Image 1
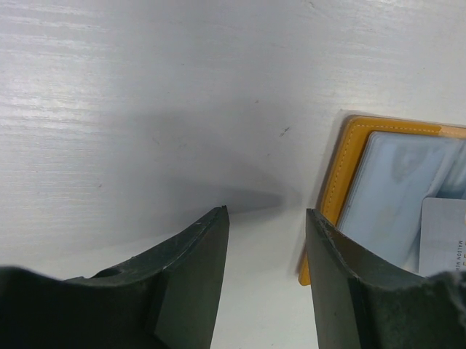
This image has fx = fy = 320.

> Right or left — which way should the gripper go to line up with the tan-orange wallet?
Right.
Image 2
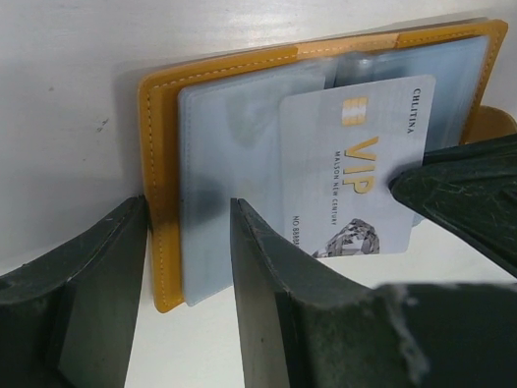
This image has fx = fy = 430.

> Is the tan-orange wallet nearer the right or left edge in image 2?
Left.
